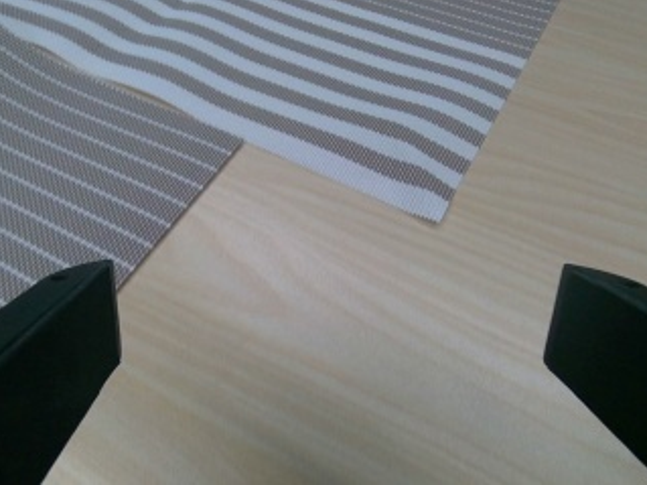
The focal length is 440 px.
quick q: the spot at pixel [116, 260] under 3in from the cam?
No.
What's the range from the camera to the spot at pixel [627, 189]?
That's 8.9in.
distance from camera to the spot at pixel [155, 287]?
It's roughly 7.1in from the lens.
Distance, the spot at pixel [463, 354] to the spot at pixel [130, 285]?
Around 5.4in, point to point.
Using depth, how far is the spot at pixel [116, 260] from the spot at pixel [157, 193]?
I get 1.5in.
What distance separates the spot at pixel [155, 287] from the spot at pixel [47, 120]?
4.9in
Determine the additional camera distance of the spot at pixel [47, 120] over the spot at pixel [463, 354].
About 2.1in.
What's the depth of the spot at pixel [130, 285] in this frame?
About 7.1in from the camera.
